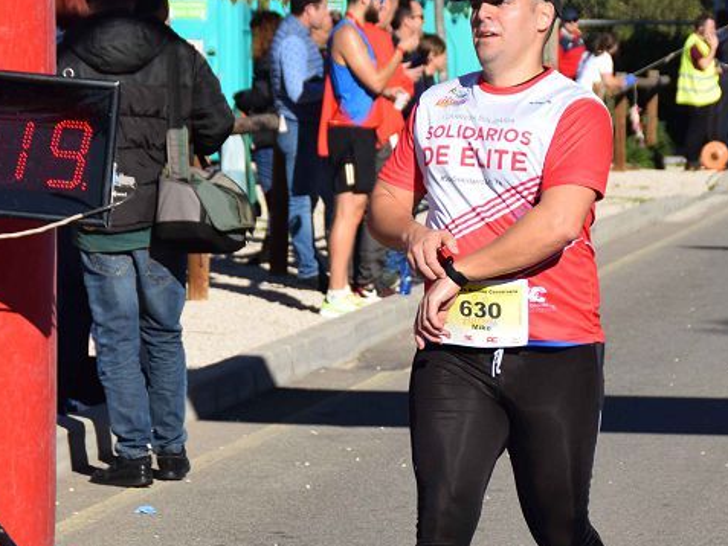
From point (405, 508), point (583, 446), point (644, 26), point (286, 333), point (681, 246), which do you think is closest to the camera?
point (583, 446)

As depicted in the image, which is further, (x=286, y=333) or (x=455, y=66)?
(x=455, y=66)

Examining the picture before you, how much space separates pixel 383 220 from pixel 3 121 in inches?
59.0

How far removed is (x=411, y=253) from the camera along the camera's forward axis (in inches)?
209

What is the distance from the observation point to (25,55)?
22.2 ft

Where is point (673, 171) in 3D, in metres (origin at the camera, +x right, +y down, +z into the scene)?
(4.01, -1.32, 28.38)

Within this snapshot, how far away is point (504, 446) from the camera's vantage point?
5.44 meters

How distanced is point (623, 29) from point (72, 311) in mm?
23432

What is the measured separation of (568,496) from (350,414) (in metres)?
5.71

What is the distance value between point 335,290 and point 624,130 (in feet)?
51.8

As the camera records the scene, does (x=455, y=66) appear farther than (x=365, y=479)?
Yes

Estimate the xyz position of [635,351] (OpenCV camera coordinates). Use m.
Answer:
(1.65, 0.48, 13.29)

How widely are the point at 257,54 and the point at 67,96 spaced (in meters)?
9.79

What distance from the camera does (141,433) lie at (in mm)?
9044

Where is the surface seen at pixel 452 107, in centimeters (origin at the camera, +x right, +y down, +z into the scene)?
(22, -41, 541)

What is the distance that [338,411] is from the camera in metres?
11.2

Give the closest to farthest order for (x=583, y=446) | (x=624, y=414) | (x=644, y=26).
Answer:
(x=583, y=446)
(x=624, y=414)
(x=644, y=26)

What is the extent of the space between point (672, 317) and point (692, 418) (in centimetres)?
422

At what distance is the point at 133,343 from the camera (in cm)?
886

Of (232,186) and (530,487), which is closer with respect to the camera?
(530,487)

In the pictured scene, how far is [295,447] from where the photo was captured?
33.2 feet

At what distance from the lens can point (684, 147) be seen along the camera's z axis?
2932 cm

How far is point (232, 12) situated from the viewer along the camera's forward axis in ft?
68.7
